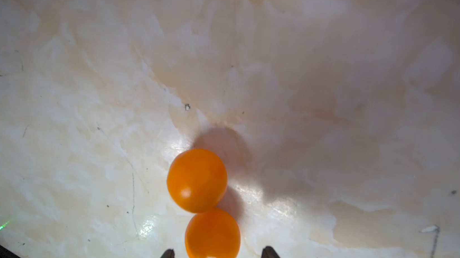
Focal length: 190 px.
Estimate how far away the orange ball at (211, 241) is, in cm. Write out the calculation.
True span ≈ 3.2 cm
Opposite edges: (186, 251), (239, 231)
Span in the image = √((239 - 186)² + (251 - 231)²) = 57 px
Depth = focal length · true span / span in the image = 190 · 3.2 / 57 = 10.7 cm
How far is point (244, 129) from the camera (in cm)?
10.5
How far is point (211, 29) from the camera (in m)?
0.093
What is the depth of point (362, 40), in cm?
8.1
